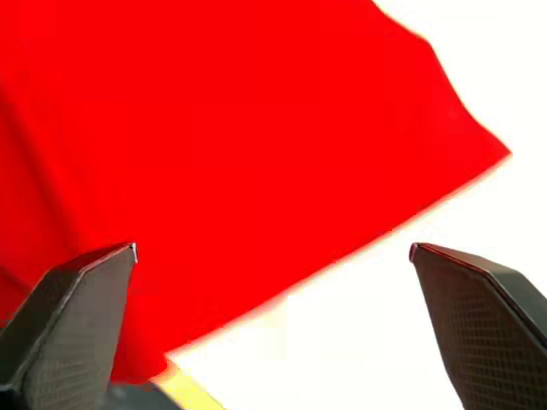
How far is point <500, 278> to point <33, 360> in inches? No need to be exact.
The actual distance between point <500, 278> and point <33, 360> is close to 3 inches.
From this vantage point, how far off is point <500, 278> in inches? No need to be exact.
Relative to the camera, point <500, 278> sits at a depth of 3 inches.
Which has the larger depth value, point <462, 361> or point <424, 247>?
Between point <462, 361> and point <424, 247>, the more distant from the lens is point <424, 247>.
